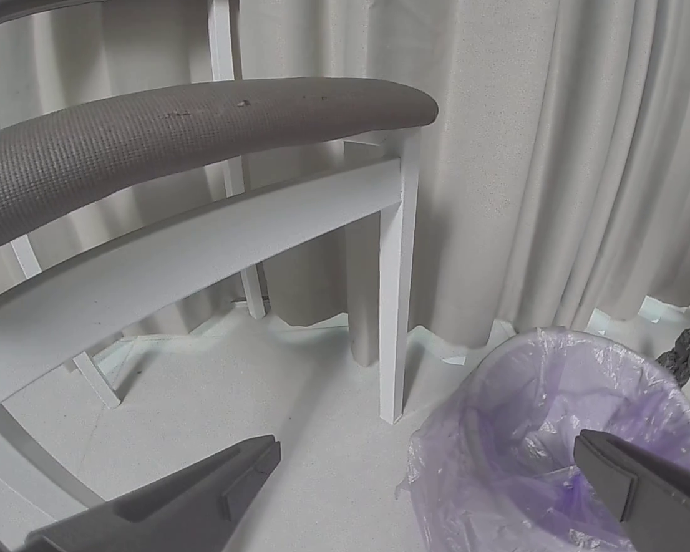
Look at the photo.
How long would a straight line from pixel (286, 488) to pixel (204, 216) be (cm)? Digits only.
39.7
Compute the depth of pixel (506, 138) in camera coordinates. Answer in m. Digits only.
0.376
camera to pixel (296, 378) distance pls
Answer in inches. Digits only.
22.3
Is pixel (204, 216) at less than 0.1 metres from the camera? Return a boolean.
false
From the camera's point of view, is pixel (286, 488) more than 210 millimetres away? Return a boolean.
true
